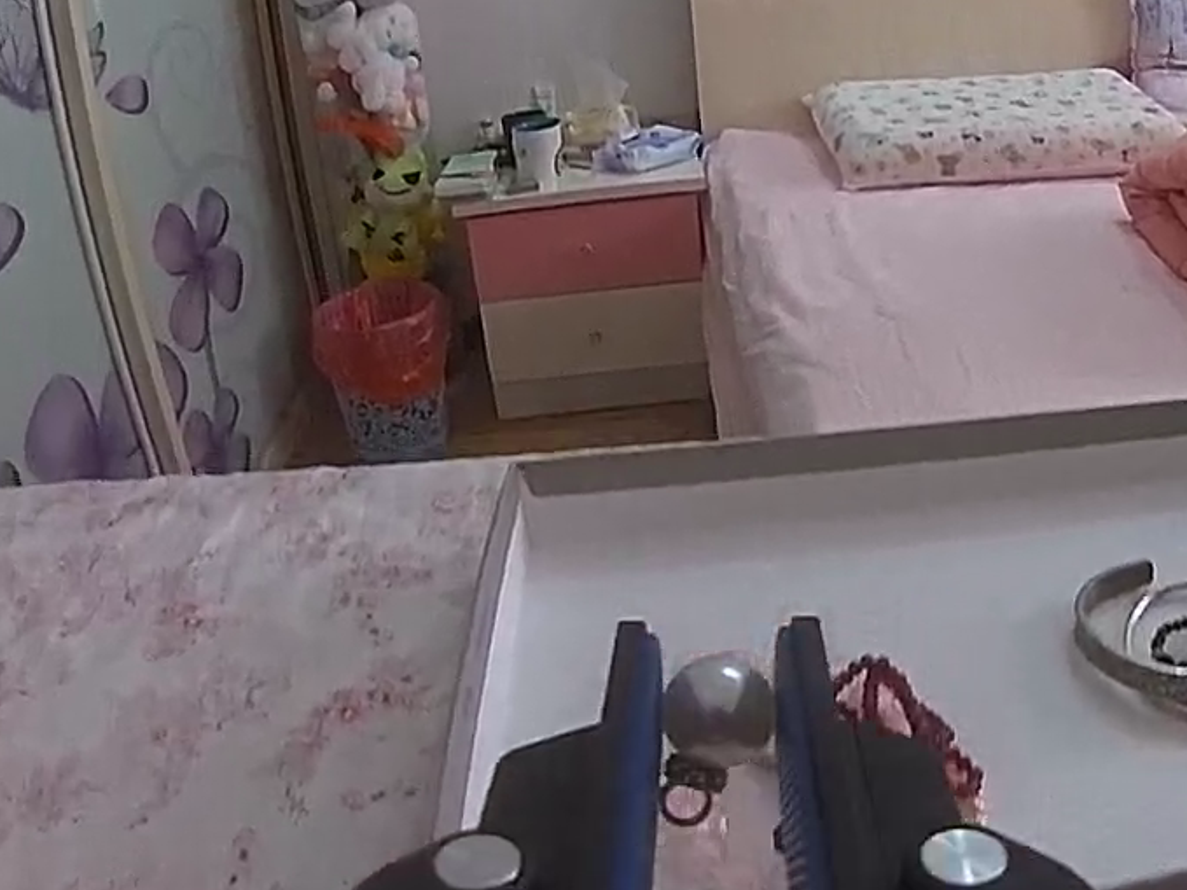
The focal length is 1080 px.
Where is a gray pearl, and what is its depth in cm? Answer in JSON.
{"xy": [717, 707], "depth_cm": 11.7}
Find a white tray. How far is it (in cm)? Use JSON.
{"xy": [941, 549], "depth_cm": 36.2}
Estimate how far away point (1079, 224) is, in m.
1.591
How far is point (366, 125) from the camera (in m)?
1.992
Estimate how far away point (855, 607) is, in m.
0.340
